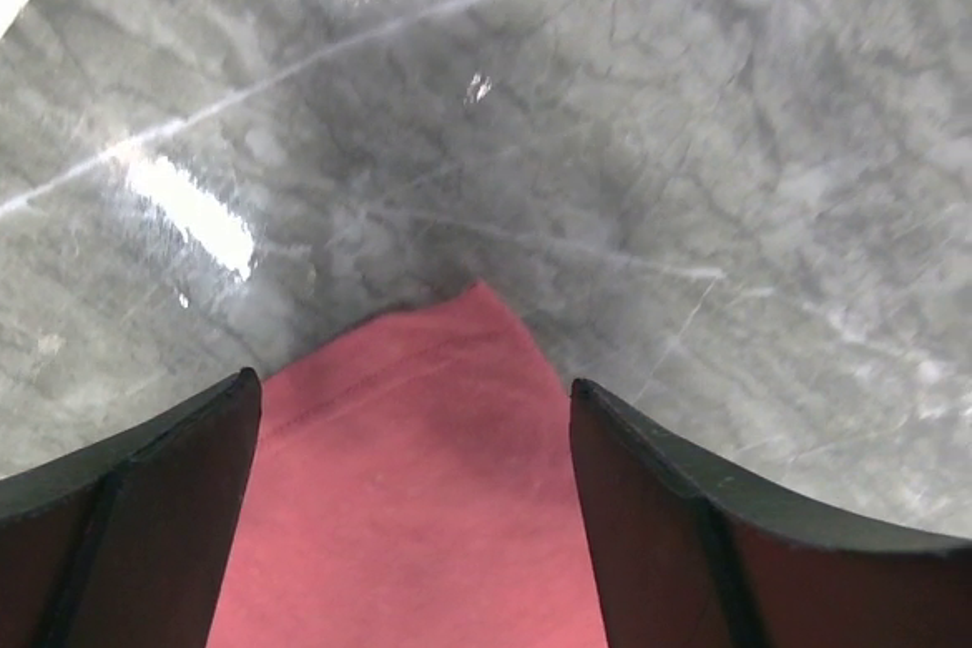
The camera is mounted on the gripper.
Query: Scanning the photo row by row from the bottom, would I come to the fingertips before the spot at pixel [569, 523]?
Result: no
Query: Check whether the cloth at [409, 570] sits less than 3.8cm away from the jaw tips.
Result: no
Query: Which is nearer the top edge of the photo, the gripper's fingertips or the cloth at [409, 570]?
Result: the gripper's fingertips
